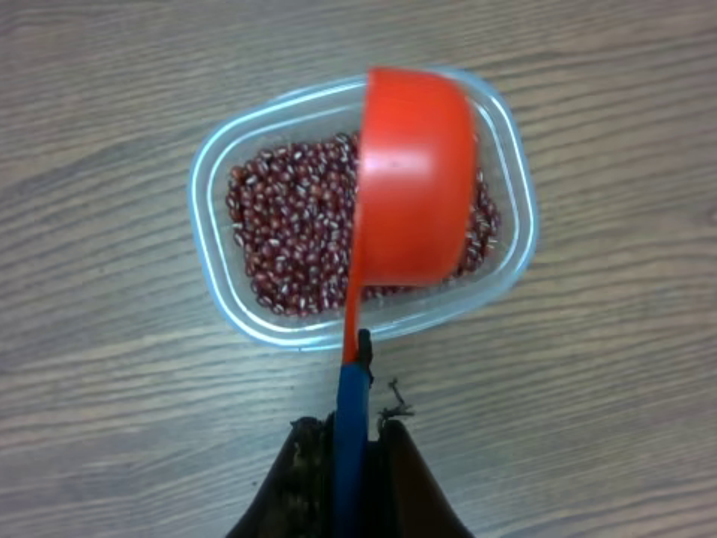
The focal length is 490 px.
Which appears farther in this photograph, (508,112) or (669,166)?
(669,166)

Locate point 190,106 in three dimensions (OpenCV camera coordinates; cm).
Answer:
(-10.2, -9.9, 29.5)

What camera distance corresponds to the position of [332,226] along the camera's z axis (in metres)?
0.268

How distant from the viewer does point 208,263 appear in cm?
22.3

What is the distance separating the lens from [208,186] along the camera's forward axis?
0.747ft

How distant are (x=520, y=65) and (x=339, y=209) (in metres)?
0.149

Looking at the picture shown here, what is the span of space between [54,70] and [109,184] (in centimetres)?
7.6

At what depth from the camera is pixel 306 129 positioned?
243 mm

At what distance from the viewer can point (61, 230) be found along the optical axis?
0.294 m

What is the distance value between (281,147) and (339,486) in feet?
0.680

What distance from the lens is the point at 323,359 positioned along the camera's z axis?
29.8 centimetres

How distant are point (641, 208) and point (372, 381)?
0.201 m

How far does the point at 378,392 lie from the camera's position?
0.299 m

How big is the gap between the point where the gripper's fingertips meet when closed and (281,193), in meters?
0.184

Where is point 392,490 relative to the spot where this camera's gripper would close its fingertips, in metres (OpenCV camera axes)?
(0.003, -0.004, -0.029)

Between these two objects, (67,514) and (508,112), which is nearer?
(508,112)

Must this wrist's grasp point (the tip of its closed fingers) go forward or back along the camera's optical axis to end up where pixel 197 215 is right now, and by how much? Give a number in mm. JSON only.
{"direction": "forward", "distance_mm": 128}

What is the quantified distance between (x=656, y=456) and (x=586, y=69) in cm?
24.8

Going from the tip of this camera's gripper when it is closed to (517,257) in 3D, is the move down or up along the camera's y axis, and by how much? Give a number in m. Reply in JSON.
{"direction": "up", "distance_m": 0.040}

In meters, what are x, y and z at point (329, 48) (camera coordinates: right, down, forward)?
(-0.018, -0.135, 0.296)

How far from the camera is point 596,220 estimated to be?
0.988ft

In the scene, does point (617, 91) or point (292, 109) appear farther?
point (617, 91)

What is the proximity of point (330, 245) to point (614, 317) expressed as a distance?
0.184 metres

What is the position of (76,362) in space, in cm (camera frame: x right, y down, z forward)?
(-17.1, 5.7, 29.5)

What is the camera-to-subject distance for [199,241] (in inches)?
8.76
